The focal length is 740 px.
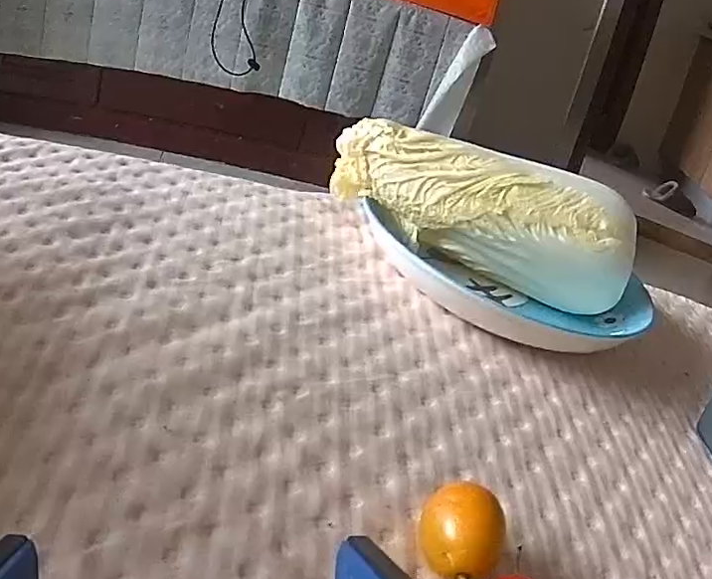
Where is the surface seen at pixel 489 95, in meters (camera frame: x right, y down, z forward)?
(0.408, -0.570, 2.125)

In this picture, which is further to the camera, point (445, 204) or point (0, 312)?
point (445, 204)

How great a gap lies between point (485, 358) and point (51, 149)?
0.316m

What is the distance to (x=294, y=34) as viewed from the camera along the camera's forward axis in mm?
1630

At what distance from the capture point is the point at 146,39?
160.7 cm

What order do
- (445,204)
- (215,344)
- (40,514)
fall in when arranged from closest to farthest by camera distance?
(40,514) → (215,344) → (445,204)

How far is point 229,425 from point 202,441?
15mm

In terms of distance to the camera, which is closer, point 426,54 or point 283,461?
point 283,461

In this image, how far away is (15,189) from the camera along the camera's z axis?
0.405 meters

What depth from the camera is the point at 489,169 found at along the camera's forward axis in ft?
1.444

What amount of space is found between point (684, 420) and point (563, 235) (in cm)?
13.3

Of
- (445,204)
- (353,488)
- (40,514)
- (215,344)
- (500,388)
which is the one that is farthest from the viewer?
(445,204)

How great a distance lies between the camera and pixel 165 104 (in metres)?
1.681

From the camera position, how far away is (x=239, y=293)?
0.377 meters

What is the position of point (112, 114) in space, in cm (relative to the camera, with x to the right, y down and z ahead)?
(-56.3, -42.9, 168.1)

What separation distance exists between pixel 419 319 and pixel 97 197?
0.201 m

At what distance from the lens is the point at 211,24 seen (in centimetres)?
160.0

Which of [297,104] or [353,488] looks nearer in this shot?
[353,488]

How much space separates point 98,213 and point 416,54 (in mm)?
1386

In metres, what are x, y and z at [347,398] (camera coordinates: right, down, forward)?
(-0.003, 0.048, 0.330)

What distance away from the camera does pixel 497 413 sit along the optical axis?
358 mm

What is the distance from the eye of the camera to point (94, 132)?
1.702 metres

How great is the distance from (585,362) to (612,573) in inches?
6.71
